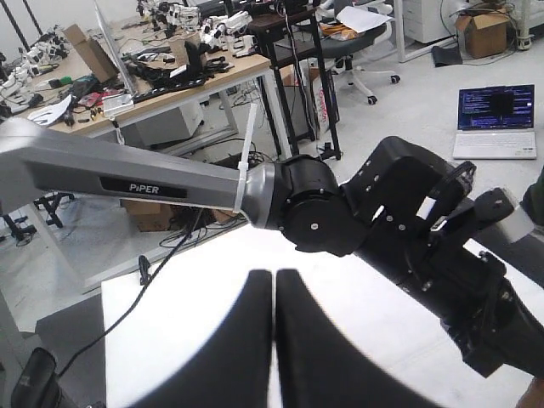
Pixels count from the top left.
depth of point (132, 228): 235.6 centimetres
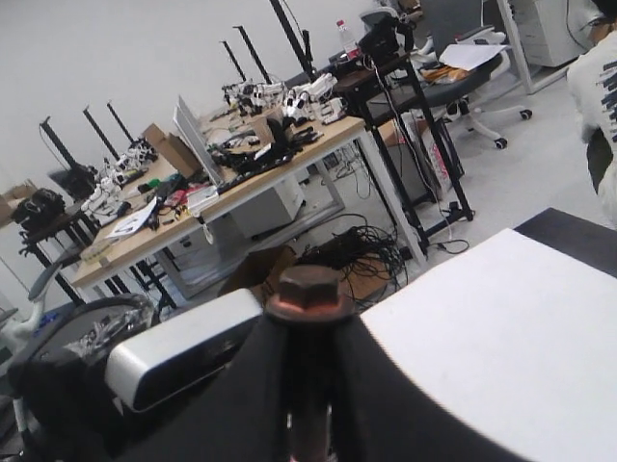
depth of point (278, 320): 10.4 centimetres
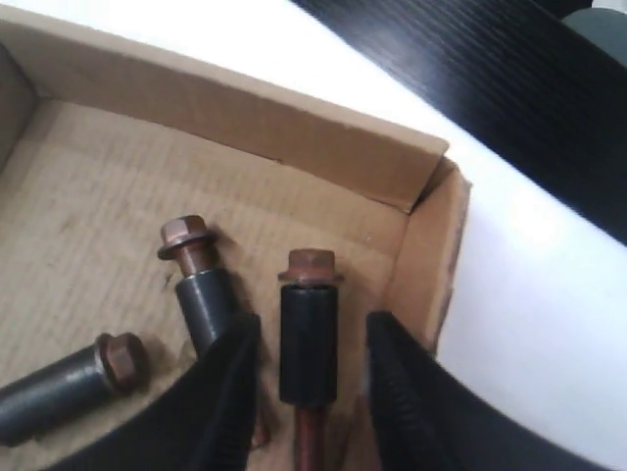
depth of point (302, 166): 17.7 centimetres
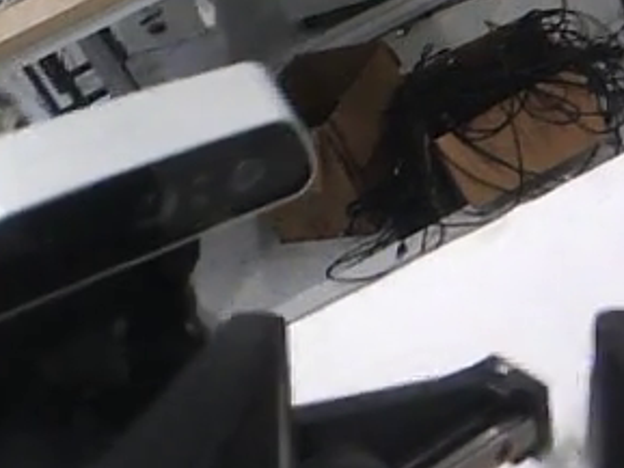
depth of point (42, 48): 172.0 centimetres
